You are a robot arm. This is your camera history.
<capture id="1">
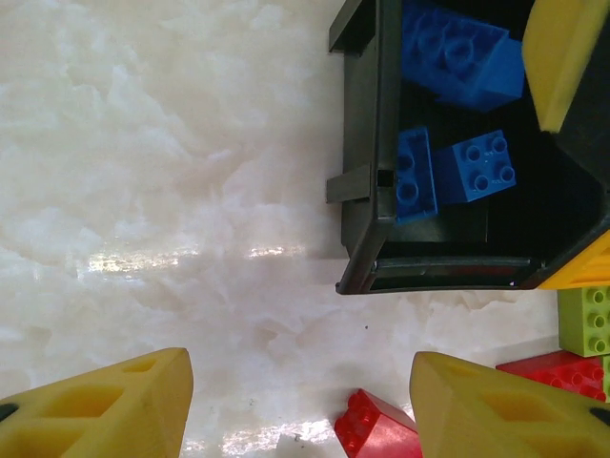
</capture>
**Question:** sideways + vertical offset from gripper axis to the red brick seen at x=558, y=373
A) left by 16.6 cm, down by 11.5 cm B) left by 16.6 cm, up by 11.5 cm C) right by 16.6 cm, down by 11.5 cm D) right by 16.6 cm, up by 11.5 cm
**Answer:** C)

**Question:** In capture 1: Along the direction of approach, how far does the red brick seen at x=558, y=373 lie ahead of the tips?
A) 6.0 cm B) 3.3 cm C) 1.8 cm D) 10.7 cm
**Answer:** D)

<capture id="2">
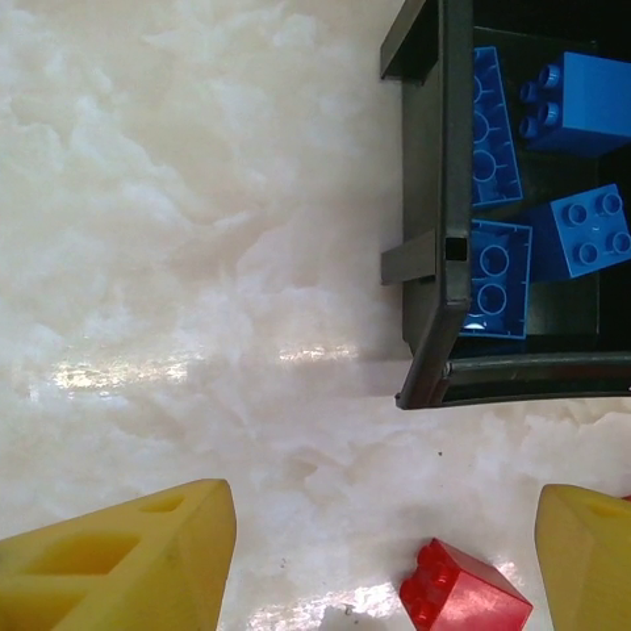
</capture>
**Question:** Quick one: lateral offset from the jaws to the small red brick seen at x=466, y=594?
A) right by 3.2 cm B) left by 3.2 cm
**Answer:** A)

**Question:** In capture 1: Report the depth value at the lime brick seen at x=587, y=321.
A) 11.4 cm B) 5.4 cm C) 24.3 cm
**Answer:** C)

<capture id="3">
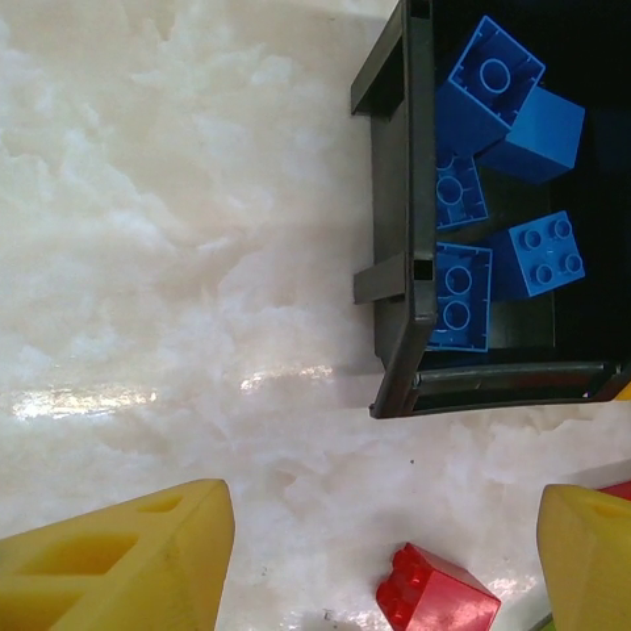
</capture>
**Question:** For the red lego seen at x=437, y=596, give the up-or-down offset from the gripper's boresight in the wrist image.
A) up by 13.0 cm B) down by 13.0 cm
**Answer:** B)

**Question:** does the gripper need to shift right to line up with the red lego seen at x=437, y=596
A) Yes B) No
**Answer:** A)

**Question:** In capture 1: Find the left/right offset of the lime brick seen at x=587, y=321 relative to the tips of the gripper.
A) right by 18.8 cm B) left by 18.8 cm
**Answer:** A)

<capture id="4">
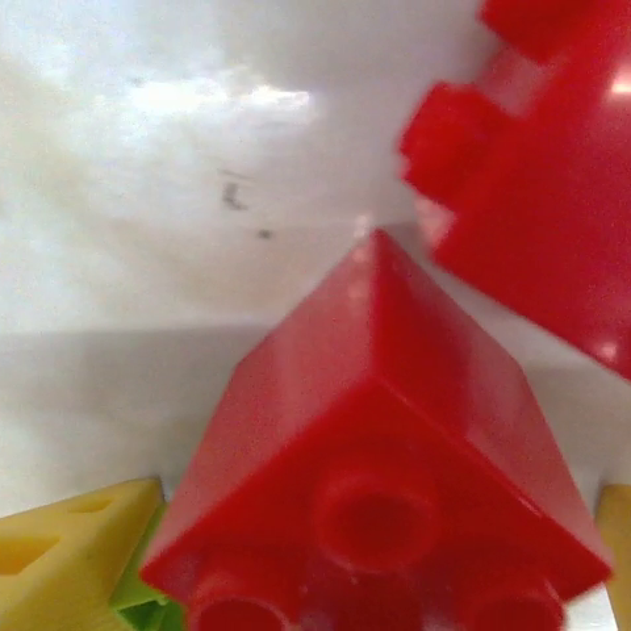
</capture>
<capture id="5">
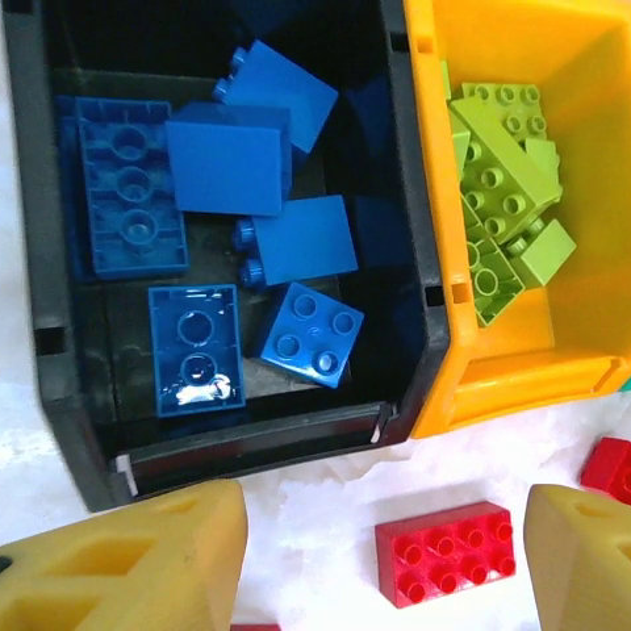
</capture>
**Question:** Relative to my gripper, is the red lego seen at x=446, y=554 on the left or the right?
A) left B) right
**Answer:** B)

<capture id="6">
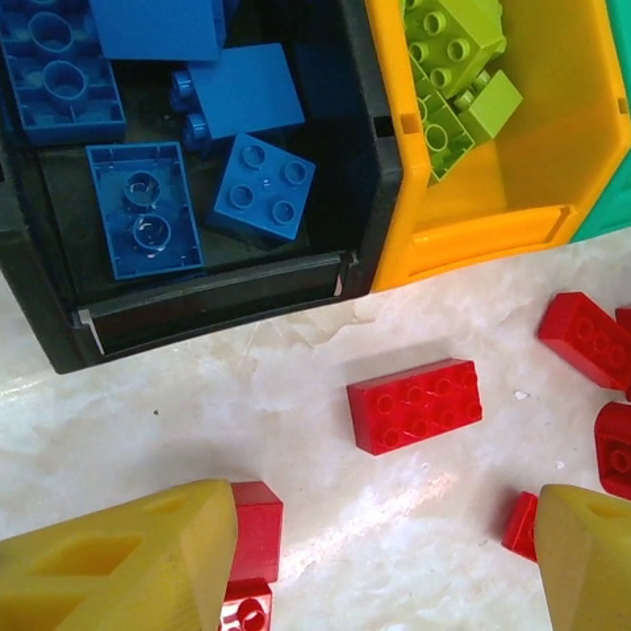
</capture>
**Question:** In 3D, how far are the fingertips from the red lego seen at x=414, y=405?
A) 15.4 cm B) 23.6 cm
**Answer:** A)

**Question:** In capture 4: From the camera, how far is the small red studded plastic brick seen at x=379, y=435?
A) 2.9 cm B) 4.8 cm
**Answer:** B)

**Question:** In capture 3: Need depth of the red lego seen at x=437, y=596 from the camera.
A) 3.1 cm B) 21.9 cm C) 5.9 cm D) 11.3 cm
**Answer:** B)

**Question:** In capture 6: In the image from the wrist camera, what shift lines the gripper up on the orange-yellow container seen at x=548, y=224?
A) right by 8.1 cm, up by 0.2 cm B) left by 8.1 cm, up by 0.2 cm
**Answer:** A)

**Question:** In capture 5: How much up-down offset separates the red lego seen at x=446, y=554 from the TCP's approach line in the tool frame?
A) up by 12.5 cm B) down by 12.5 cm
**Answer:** B)

